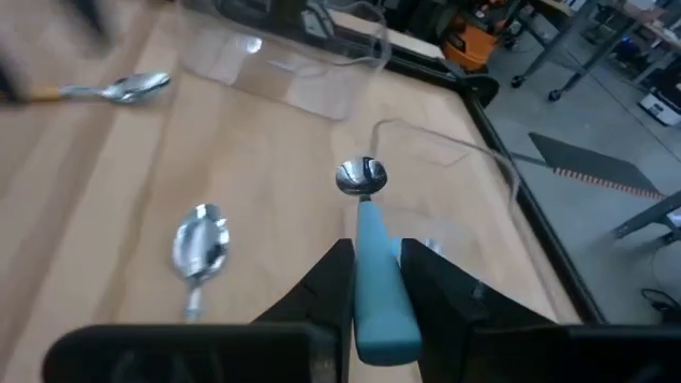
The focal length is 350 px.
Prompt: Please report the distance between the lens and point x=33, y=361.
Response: 20.6 centimeters

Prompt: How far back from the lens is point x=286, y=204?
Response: 35.0 centimeters

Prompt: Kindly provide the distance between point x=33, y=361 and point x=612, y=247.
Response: 269.8 centimeters

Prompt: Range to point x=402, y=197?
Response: 42.3 centimeters

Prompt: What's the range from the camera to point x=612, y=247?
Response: 212.0 centimeters

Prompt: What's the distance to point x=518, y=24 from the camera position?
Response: 363.7 centimeters

